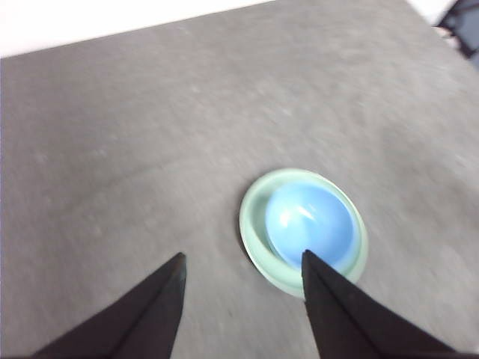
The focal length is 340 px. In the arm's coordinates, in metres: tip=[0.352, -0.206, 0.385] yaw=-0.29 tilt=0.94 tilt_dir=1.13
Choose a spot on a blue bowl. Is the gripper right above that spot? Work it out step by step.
Blue bowl: at (308, 225)
Where the gripper would land: (189, 356)
Gap right in the picture ≈ 0.172 m
Gap up in the picture ≈ 0.185 m
Picture right, in the arm's axes = (cos(yaw), sin(yaw)) = (cos(-0.29), sin(-0.29)) = (0.958, -0.286)
Picture up, in the arm's axes = (-sin(yaw), cos(yaw)) = (0.286, 0.958)
Move = gap right × picture right + gap up × picture up = 0.172 × (0.958, -0.286) + 0.185 × (0.286, 0.958) = (0.218, 0.128) m
Goal = tip + move = (0.352, -0.206) + (0.218, 0.128) = (0.570, -0.078) m
Length of the move = √(0.218² + 0.128²) = 0.253 m
Lined up (within 0.02 m)? 0.253 ≥ 0.02, so no
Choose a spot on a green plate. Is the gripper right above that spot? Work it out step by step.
Green plate: at (258, 239)
Where the gripper would land: (189, 356)
Gap right in the picture ≈ 0.089 m
Gap up in the picture ≈ 0.154 m
Picture right, in the arm's axes = (cos(yaw), sin(yaw)) = (cos(-0.29), sin(-0.29)) = (0.958, -0.286)
Picture up, in the arm's axes = (-sin(yaw), cos(yaw)) = (0.286, 0.958)
Move = gap right × picture right + gap up × picture up = 0.089 × (0.958, -0.286) + 0.154 × (0.286, 0.958) = (0.129, 0.122) m
Goal = tip + move = (0.352, -0.206) + (0.129, 0.122) = (0.481, -0.084) m
Length of the move = √(0.129² + 0.122²) = 0.178 m
Lined up (within 0.02 m)? 0.178 ≥ 0.02, so no
